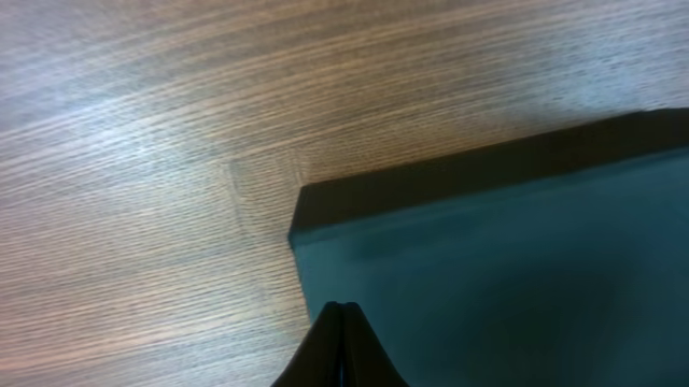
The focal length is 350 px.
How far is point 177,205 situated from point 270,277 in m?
0.066

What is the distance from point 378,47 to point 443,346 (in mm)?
141

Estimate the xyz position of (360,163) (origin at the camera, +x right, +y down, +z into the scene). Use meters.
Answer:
(0.008, -0.017, 0.191)

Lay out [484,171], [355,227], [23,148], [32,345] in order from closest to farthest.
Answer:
1. [355,227]
2. [484,171]
3. [23,148]
4. [32,345]

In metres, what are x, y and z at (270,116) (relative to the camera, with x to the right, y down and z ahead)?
(-0.039, -0.041, 0.183)

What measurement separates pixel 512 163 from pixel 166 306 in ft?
0.658

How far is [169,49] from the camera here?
0.173 m

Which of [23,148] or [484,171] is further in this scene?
[23,148]

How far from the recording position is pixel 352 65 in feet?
0.588

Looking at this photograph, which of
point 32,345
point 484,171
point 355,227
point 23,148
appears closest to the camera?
point 355,227

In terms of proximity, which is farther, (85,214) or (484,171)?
(85,214)

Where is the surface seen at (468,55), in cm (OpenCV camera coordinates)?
(6.5, -7.3, 18.1)

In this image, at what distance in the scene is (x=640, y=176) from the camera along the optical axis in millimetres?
113

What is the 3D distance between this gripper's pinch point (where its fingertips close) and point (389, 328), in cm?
3.4

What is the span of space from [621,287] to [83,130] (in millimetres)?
249

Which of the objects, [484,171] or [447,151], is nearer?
[484,171]

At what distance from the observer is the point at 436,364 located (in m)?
0.125

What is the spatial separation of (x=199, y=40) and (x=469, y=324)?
17.6 centimetres

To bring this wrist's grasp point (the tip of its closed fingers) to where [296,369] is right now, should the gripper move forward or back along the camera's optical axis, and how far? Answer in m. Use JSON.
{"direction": "back", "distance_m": 0.036}

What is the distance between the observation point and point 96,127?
0.588ft

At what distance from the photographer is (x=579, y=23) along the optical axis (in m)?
0.181

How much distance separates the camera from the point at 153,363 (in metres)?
0.213

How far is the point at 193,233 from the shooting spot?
0.195 m

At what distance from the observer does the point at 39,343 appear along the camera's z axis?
0.205m

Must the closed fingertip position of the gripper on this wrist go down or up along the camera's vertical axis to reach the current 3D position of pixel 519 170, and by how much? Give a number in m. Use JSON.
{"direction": "up", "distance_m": 0.043}

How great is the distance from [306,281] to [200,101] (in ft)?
0.383

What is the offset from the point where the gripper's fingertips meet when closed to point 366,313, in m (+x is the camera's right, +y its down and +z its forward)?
(0.008, 0.007, 0.025)
